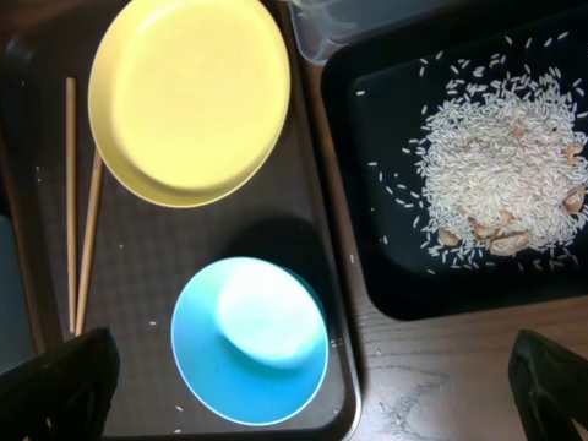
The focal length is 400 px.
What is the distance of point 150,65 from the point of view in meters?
0.351

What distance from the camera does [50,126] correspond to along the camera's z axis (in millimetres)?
389

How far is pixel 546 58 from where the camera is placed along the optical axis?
0.256 metres

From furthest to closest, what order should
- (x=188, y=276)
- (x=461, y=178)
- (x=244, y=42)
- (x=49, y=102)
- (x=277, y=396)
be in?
(x=49, y=102), (x=188, y=276), (x=244, y=42), (x=277, y=396), (x=461, y=178)

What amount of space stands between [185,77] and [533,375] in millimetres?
333

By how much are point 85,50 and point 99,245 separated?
0.595ft

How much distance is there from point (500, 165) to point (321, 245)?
0.140m

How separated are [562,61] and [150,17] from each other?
1.052 feet

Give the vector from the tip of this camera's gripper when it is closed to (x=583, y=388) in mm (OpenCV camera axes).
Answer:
(48, -4, -26)

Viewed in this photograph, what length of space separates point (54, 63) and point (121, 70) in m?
0.084

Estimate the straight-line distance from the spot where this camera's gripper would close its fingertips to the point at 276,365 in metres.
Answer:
0.244

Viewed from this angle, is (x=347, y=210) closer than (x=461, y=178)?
No

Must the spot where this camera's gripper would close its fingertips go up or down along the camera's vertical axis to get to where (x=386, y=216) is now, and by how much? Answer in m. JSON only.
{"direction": "up", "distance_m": 0.038}

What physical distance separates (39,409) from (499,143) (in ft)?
0.926

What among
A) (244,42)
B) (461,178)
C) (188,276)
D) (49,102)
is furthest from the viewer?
(49,102)

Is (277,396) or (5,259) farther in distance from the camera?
(5,259)

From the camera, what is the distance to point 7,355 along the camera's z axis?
38.6 cm

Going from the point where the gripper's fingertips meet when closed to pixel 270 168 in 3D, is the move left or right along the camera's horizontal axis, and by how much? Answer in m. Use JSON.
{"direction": "left", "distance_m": 0.022}

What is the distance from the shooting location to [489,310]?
0.271 metres

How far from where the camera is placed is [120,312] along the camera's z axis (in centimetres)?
37.2

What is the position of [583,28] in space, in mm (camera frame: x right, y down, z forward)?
(189, -125, 248)

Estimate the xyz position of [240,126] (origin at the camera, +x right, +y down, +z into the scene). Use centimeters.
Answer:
(-4.3, -7.7, 32.7)

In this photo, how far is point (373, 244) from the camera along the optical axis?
11.75 inches

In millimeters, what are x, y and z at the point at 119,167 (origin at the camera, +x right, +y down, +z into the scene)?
(-151, -46, 350)

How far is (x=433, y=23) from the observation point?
27.0 centimetres

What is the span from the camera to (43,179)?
39.5 centimetres

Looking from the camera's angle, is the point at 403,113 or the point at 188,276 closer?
the point at 403,113
